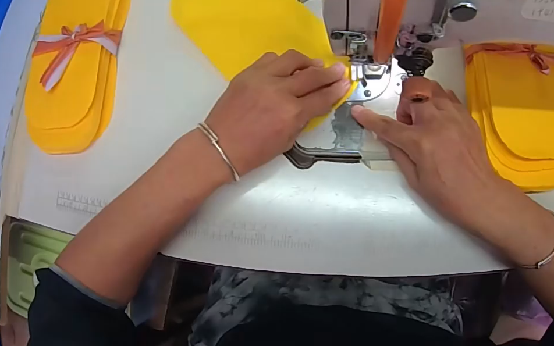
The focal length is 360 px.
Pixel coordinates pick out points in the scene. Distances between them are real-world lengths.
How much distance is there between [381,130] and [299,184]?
3.58 inches

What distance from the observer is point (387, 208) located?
0.32m

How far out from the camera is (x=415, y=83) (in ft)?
0.67

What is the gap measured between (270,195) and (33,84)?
0.33 metres

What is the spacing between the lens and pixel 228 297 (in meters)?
0.52

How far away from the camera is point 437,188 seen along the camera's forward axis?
0.27m

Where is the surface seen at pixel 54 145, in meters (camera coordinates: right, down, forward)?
(-0.270, -0.022, 0.376)

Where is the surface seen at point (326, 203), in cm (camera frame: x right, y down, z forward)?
(4.5, 2.9, 32.8)

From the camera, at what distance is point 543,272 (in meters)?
0.24

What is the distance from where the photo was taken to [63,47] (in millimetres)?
366

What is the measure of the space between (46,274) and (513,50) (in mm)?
501

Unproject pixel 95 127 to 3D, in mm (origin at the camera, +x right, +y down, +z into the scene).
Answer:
(-205, -44, 365)

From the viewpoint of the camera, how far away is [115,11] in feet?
1.25

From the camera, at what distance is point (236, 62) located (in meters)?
0.35

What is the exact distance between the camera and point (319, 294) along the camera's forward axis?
0.50m
